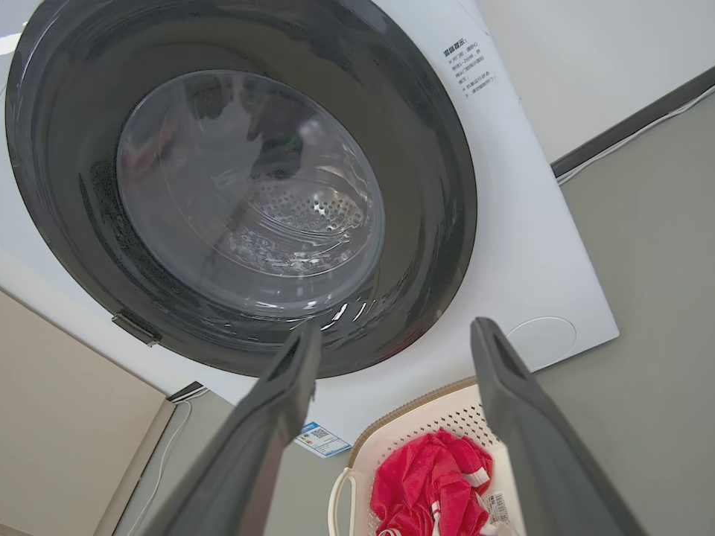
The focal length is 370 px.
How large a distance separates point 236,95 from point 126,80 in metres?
0.094

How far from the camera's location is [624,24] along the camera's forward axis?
24.99 inches

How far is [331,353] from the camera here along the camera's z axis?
517 mm

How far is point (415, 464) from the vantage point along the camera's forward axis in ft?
1.678

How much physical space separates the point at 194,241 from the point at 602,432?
23.73 inches

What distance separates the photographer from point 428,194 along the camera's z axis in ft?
1.186

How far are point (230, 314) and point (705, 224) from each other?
0.766 meters

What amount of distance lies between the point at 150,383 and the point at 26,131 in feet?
3.974

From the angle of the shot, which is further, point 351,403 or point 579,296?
point 351,403

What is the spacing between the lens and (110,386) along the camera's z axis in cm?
126.3

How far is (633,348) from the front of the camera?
0.504 metres

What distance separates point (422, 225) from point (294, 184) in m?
0.163

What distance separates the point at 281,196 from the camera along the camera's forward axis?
453 mm

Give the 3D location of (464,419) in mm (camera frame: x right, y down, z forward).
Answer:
(157, 223, 523)

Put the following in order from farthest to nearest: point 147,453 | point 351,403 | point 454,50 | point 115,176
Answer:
1. point 147,453
2. point 351,403
3. point 115,176
4. point 454,50

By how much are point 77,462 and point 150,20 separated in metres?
1.373

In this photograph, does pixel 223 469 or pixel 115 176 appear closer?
pixel 223 469

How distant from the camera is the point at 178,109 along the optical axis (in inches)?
14.95

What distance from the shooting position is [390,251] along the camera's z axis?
41.8 cm

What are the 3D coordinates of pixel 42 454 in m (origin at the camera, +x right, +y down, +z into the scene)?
(-0.925, 0.549, 1.108)

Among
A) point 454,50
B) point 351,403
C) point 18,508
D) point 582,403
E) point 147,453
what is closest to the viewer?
point 454,50

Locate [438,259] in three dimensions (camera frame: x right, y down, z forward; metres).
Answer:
(0.091, -0.009, 0.403)

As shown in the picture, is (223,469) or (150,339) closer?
(223,469)
